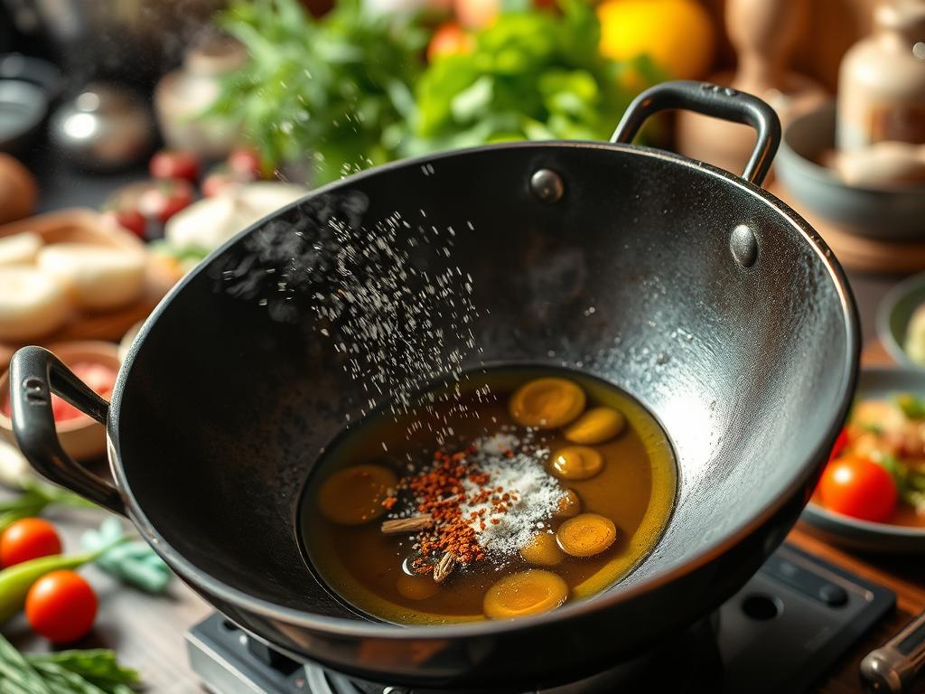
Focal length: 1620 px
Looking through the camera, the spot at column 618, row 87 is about 39.9 in away.
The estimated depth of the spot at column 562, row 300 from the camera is 30.4 in.
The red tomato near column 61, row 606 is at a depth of 29.2 in.
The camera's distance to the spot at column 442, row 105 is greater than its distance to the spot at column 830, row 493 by 10.7 in.
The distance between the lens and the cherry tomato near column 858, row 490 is 29.4 in.
